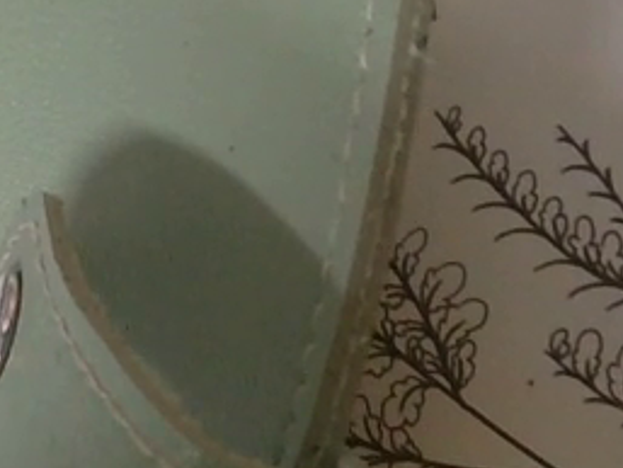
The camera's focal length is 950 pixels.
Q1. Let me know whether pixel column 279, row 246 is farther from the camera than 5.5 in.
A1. No

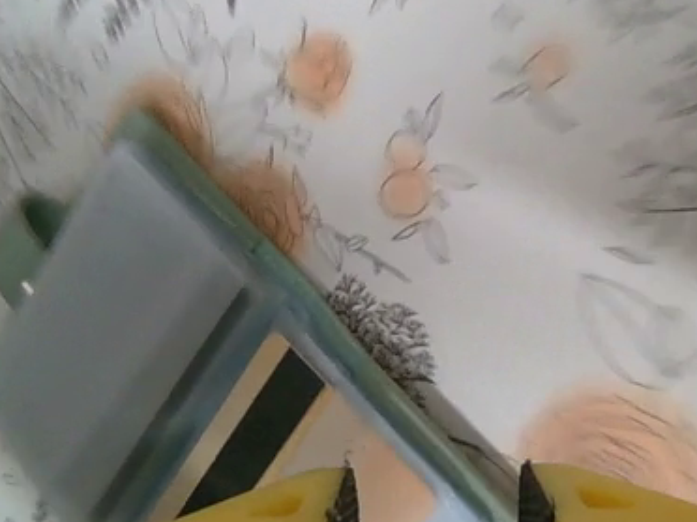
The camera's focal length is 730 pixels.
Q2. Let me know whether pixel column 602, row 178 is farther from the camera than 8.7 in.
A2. No

